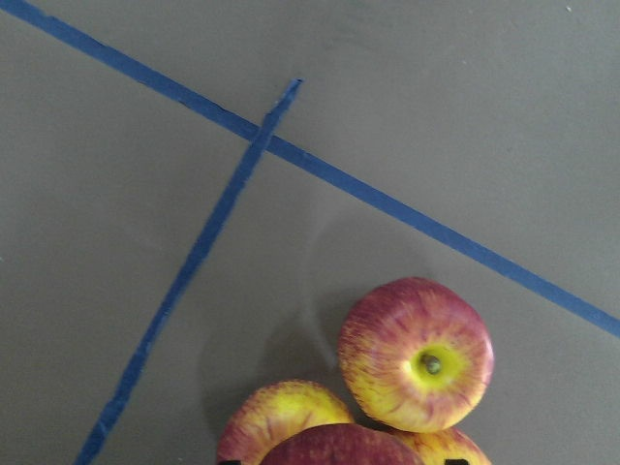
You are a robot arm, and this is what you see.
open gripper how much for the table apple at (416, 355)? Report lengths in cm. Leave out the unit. 7
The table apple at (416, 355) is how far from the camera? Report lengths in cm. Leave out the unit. 20
